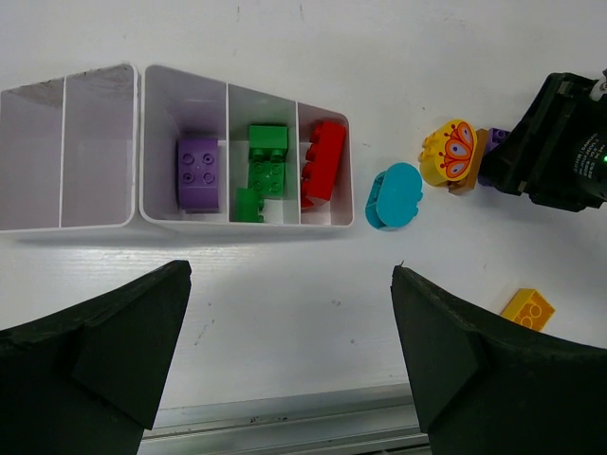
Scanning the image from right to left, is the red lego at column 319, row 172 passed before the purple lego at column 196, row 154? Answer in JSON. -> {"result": "yes"}
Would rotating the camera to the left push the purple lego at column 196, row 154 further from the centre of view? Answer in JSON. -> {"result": "no"}
